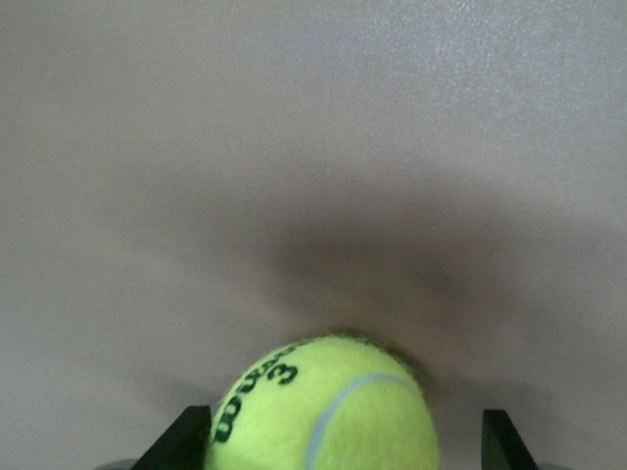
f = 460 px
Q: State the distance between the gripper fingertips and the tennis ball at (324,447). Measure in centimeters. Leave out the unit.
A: 4.9
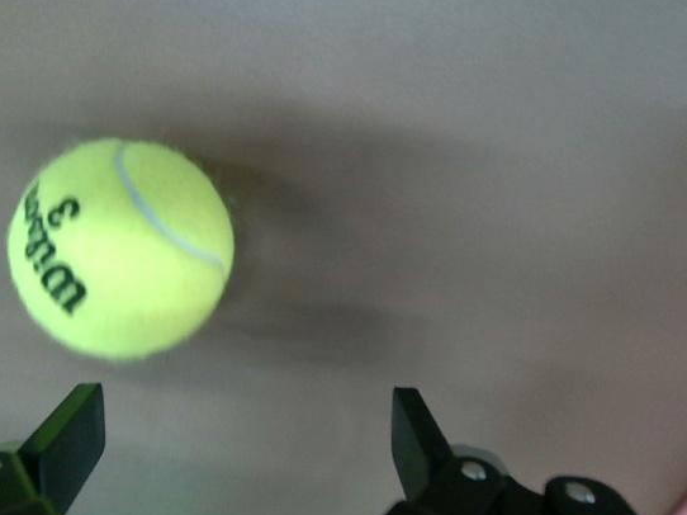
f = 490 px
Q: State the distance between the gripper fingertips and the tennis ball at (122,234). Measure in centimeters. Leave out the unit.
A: 7.6
